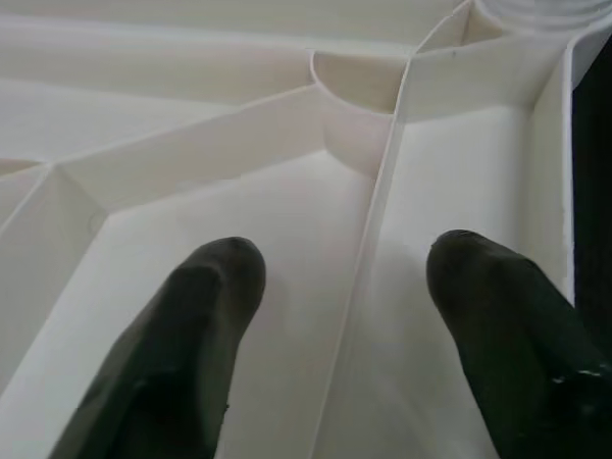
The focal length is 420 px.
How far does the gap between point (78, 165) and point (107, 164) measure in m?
0.02

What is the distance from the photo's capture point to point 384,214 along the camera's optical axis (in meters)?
0.13

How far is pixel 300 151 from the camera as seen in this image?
0.16 metres

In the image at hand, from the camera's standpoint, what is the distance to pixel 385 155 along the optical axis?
13.8cm

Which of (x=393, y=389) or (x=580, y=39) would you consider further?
(x=580, y=39)

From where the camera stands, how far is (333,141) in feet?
0.52

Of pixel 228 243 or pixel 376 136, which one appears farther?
pixel 376 136

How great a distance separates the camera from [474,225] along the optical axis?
12.8 cm

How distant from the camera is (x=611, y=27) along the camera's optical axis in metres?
0.13

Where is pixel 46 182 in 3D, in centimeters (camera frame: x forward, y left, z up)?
(16.3, 10.3, 1.9)

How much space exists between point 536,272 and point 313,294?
66 mm

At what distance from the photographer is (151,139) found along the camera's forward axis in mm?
152

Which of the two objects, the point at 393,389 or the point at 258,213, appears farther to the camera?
the point at 258,213

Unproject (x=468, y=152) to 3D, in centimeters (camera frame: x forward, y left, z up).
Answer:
(14.5, -5.7, 2.7)

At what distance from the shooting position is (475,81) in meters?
0.15

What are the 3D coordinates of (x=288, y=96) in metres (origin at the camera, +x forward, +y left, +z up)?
(0.147, 0.006, 0.048)

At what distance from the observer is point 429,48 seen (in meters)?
0.15

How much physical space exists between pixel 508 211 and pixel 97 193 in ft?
0.49

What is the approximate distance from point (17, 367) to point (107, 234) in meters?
0.06

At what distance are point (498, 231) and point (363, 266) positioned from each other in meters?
0.04

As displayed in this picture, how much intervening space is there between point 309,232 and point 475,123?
0.07m
